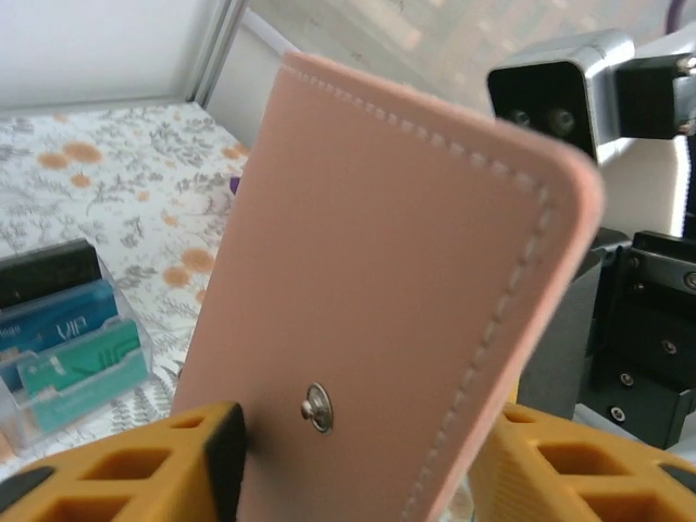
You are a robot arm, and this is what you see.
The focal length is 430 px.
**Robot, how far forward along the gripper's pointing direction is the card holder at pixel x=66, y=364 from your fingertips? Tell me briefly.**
I'd say 18.1 cm.

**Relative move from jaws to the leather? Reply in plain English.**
0.8 cm to the right, 4.8 cm up and 1.0 cm back, gripper frame.

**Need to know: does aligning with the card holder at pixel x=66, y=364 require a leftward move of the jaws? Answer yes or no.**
Yes.

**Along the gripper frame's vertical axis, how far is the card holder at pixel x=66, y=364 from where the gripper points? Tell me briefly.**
Move 13.4 cm down.

